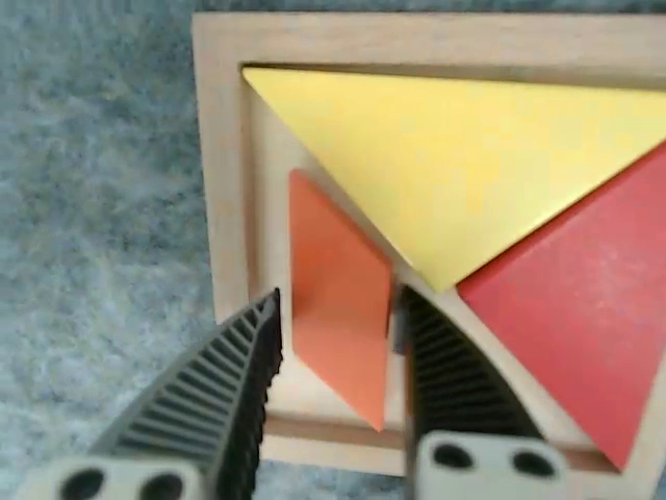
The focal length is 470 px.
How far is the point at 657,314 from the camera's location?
0.108 metres

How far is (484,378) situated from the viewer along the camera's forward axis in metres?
0.093

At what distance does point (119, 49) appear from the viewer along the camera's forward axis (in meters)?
0.108

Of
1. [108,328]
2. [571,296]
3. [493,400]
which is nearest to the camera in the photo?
[493,400]

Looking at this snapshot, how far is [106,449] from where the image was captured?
0.078 m

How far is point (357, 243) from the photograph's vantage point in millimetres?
111

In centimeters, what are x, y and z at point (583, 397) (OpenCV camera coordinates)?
(6.5, 3.8, 11.9)

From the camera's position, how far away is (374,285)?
0.112 m

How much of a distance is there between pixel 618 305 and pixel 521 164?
1.62 inches

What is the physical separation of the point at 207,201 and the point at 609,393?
0.110 metres

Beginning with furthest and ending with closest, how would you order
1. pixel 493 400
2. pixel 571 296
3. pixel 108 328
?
pixel 108 328
pixel 571 296
pixel 493 400

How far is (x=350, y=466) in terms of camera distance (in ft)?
0.454

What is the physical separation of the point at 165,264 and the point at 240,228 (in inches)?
1.02

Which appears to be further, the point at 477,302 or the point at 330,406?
the point at 330,406

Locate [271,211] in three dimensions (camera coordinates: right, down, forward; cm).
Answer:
(-1.3, -0.8, 12.1)

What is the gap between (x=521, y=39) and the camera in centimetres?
9.4

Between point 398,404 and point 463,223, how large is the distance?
0.059m

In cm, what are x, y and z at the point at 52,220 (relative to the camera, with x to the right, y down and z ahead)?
(-7.2, -0.6, 12.6)

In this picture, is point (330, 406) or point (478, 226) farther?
point (330, 406)

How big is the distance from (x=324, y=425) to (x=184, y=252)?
0.212 feet

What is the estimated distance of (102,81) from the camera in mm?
111

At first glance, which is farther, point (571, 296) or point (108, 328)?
point (108, 328)

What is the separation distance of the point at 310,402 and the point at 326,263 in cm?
4.8
